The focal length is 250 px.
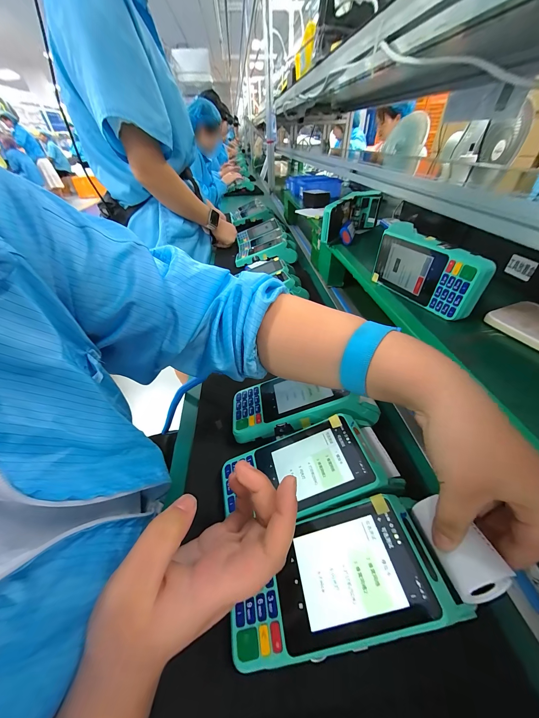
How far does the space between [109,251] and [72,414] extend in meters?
0.121

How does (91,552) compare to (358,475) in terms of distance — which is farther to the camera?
(358,475)

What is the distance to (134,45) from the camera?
473 millimetres

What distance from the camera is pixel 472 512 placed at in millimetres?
156

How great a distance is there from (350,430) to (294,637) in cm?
15.2

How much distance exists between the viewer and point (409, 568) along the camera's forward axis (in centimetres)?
16.8

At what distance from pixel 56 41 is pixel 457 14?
0.705m

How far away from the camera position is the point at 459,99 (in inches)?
28.22

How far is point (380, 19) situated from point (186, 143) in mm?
468

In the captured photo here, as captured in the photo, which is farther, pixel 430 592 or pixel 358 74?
pixel 358 74

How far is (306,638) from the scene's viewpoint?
162 mm

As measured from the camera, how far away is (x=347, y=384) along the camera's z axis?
207mm

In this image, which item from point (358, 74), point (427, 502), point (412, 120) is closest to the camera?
point (427, 502)

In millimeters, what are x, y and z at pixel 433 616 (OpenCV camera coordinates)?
(98, 154, 149)

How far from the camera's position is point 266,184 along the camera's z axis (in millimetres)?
2184

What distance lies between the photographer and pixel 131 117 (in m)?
0.481

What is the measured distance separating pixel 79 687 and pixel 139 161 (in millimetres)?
794

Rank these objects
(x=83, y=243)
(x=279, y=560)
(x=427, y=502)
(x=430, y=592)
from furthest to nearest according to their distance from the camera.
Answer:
(x=427, y=502) > (x=83, y=243) > (x=430, y=592) > (x=279, y=560)

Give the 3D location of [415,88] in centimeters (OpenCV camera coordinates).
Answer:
(42.8, -79.2, 73.0)

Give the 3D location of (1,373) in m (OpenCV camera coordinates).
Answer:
(-0.155, 0.008, 0.144)

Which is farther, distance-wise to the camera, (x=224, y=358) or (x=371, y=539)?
(x=224, y=358)

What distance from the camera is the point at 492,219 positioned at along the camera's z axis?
1.044 ft

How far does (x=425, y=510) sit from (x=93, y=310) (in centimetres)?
30.5
